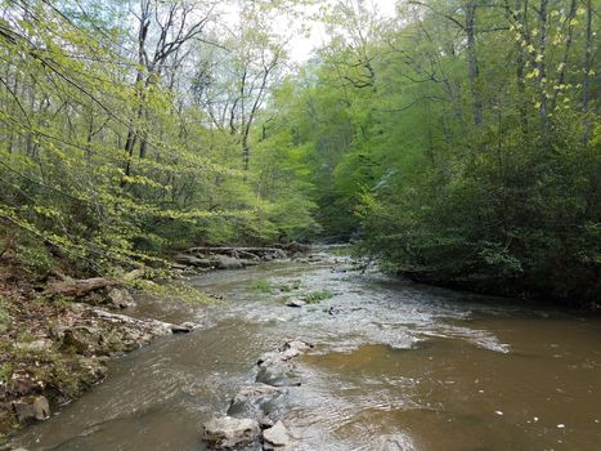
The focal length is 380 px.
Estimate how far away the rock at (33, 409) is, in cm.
392.6
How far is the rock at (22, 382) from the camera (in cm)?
410.2
